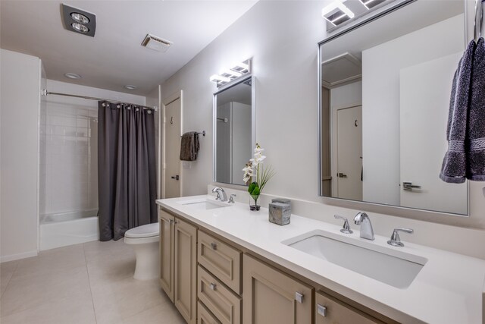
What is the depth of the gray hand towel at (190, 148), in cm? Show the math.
Opposite edges: (191, 131), (189, 161)
True span ≈ 33.9 cm
Span in the image = sqrt((191 - 189)^2 + (161 - 131)^2) = 30 px
Focal length ≈ 220 px
Depth = focal length * true span / span in the image = 220 * 33.9 / 30 = 248.6 cm
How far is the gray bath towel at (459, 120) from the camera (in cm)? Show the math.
Opposite edges: (470, 41), (461, 183)
True span ≈ 39.4 cm
Span in the image = sqrt((470 - 461)^2 + (183 - 41)^2) = 142 px
Depth = focal length * true span / span in the image = 220 * 39.4 / 142 = 61.0 cm
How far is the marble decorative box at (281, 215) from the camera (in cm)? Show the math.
Opposite edges: (279, 202), (279, 225)
True span ≈ 12.3 cm
Span in the image = 225 - 202 = 23 px
Depth = focal length * true span / span in the image = 220 * 12.3 / 23 = 117.7 cm
